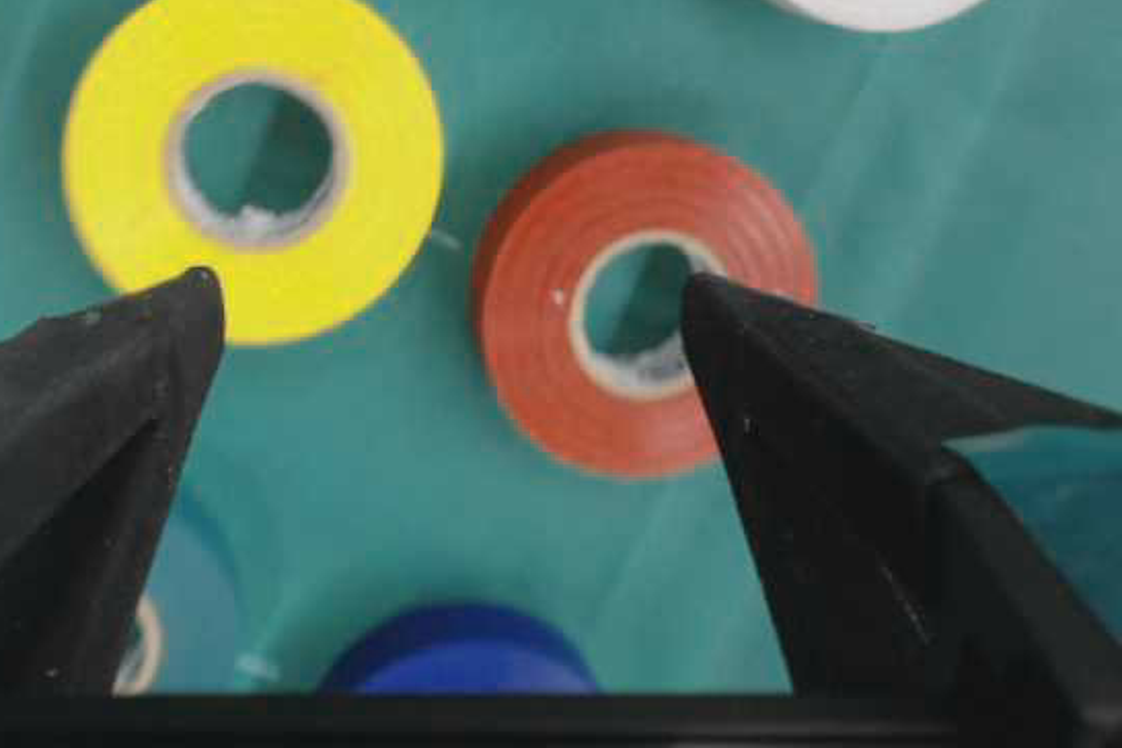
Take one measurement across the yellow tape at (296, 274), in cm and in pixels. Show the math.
Physical size ≈ 7.5 cm
Edges: (86, 72), (426, 233)
Apparent size = √((426 − 86)² + (233 − 72)²) = 376 px
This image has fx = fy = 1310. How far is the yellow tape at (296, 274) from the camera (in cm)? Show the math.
Distance = focal length × physical size / apparent size = 1310 × 7.5 / 376 = 26.1 cm
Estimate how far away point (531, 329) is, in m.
0.281
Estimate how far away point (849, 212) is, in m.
0.305
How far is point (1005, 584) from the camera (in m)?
0.088
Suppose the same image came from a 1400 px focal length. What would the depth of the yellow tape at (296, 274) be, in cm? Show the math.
Distance = focal length × physical size / apparent size = 1400 × 7.5 / 376 = 27.9 cm
